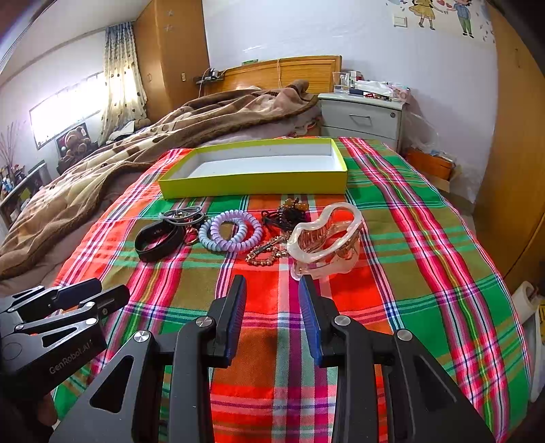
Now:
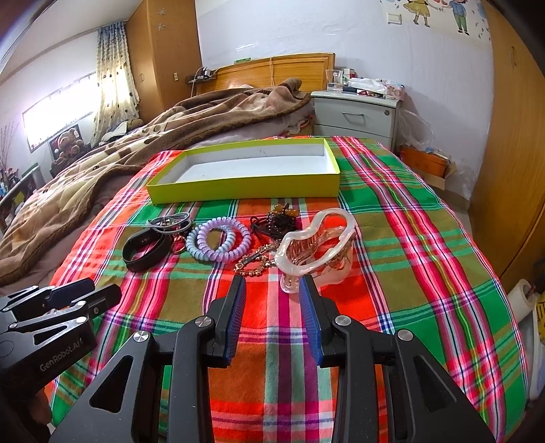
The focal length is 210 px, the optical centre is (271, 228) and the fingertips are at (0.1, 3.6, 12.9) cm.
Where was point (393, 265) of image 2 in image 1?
[398, 257]
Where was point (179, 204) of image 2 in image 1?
[190, 198]
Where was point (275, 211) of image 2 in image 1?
[285, 205]
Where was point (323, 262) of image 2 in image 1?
[332, 250]
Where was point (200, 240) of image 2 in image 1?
[213, 231]
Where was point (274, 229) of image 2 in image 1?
[284, 222]
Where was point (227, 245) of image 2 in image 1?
[239, 236]
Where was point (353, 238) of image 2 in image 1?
[360, 230]
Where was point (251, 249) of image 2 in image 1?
[262, 241]
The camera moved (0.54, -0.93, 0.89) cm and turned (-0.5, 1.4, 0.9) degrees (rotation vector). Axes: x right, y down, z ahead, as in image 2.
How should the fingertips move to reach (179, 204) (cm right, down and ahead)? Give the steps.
Match in image 1: (190, 198)
Lens distortion: small
Corrected for the turn = (190, 198) rotated by (0.5, -1.4, -0.9) degrees = (183, 197)
Shift in y = 197 - 204 = -7 px, too small to triangulate
Depth: about 28.2 cm
Right of the camera: about -13.3 cm
Down from the camera: about -3.6 cm
From the fingertips = (right, down, depth) - fingertips = (-13.3, -3.6, 28.2) - (0.1, 3.6, 12.9) = (-13.4, -7.2, 15.3) cm
Would the fingertips close on that exact spot? no
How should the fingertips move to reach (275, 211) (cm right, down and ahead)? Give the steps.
Match in image 1: (285, 205)
Lens distortion: small
Corrected for the turn = (285, 205) rotated by (0.5, -1.4, -0.9) degrees = (279, 203)
Shift in y = 203 - 211 = -8 px, too small to triangulate
Depth: about 21.8 cm
Right of the camera = (x - centre x) * depth / focal length = (275 - 271) * 21.8 / 210 = 0.4 cm
Down from the camera = (y - centre y) * depth / focal length = (211 - 228) * 21.8 / 210 = -1.8 cm
From the fingertips = (right, down, depth) - fingertips = (0.4, -1.8, 21.8) - (0.1, 3.6, 12.9) = (0.3, -5.4, 8.9) cm
Would the fingertips close on that exact spot? no
